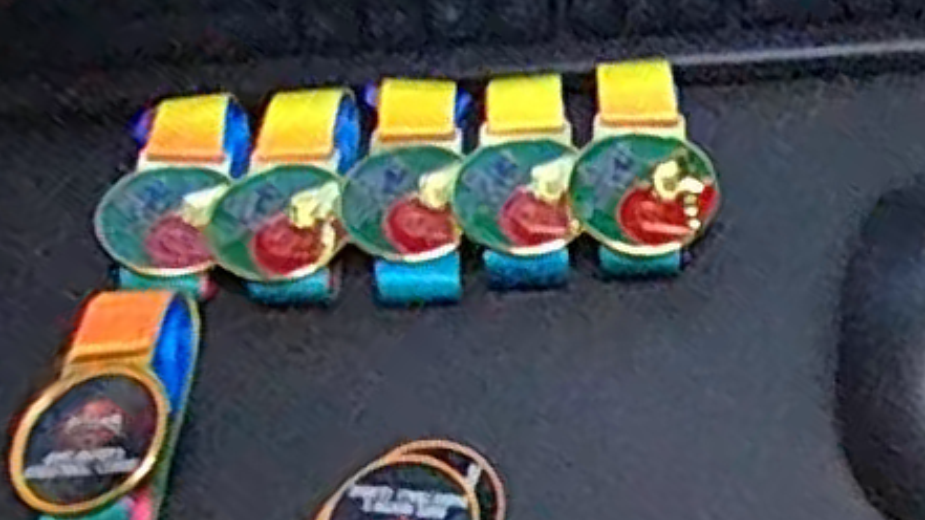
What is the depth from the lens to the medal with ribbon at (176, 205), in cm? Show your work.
Edges: (194, 95), (143, 288)
True size across the line of sight ≈ 6.7 cm
Size in pixels = √((194 - 143)² + (288 - 95)²) = 200 px
Focal length ≈ 1380 px
Depth = focal length × true size / size in pixels = 1380 × 6.7 / 200 = 46.2 cm
